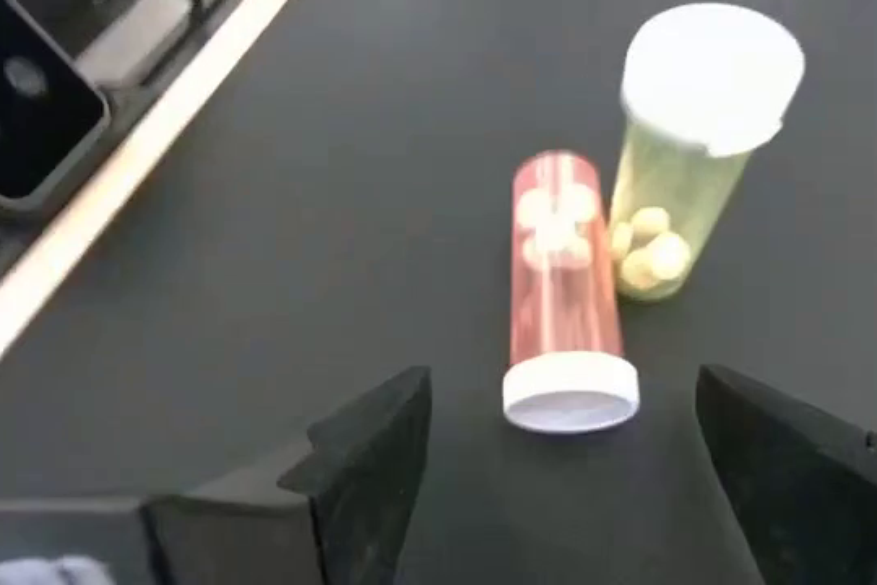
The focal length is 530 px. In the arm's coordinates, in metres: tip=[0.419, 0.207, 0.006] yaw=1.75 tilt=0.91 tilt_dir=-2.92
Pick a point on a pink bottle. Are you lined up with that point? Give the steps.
Pink bottle: pixel (562, 291)
Going straight down, the gripper lands at: (563, 385)
Gap right in the image ≈ 0.001 m
Gap up in the image ≈ 0.016 m
Image right, in the arm's axes = (cos(yaw), sin(yaw)) = (cos(1.75), sin(1.75)) = (-0.178, 0.984)
Image up, in the arm's axes = (-sin(yaw), cos(yaw)) = (-0.984, -0.178)
Move = gap right × image right + gap up × image up = 0.001 × (-0.178, 0.984) + 0.016 × (-0.984, -0.178) = (-0.016, -0.002) m
Target = tip + move = (0.419, 0.207) + (-0.016, -0.002) = (0.403, 0.205) m
Length of the move = √((-0.016)² + (-0.002)²) = 0.016 m
Lined up (within 0.02 m)? 0.016 < 0.02, so yes
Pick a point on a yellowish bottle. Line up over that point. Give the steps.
Yellowish bottle: pixel (691, 150)
Going straight down, the gripper lands at: (563, 385)
Gap right in the image ≈ 0.021 m
Gap up in the image ≈ 0.024 m
Image right, in the arm's axes = (cos(yaw), sin(yaw)) = (cos(1.75), sin(1.75)) = (-0.178, 0.984)
Image up, in the arm's axes = (-sin(yaw), cos(yaw)) = (-0.984, -0.178)
Move = gap right × image right + gap up × image up = 0.021 × (-0.178, 0.984) + 0.024 × (-0.984, -0.178) = (-0.027, 0.016) m
Target = tip + move = (0.419, 0.207) + (-0.027, 0.016) = (0.392, 0.223) m
Length of the move = √((-0.027)² + 0.016²) = 0.031 m
Lined up before moving (within 0.02 m)? 0.031 ≥ 0.02, so no
